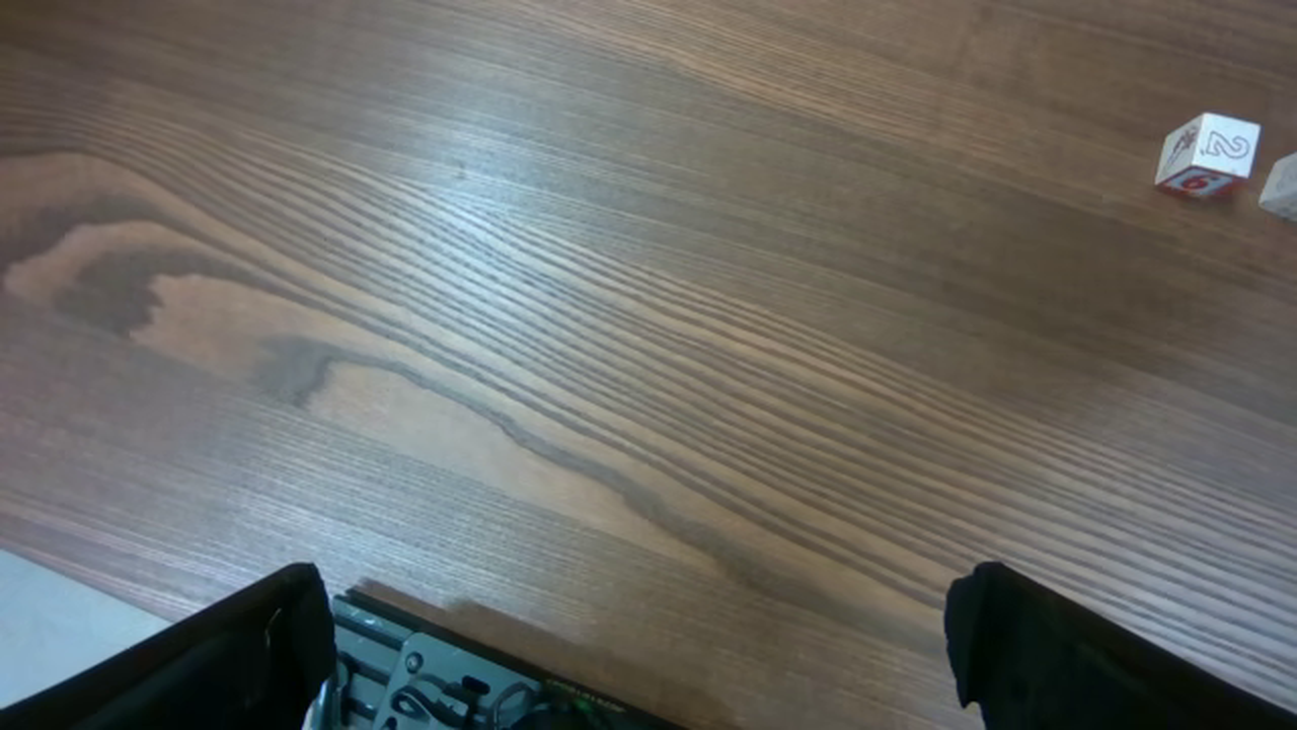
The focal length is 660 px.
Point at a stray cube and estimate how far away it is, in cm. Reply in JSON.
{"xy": [1208, 151], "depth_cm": 34.5}
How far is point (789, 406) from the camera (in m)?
0.374
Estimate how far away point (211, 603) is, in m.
0.381
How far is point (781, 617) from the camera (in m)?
0.363
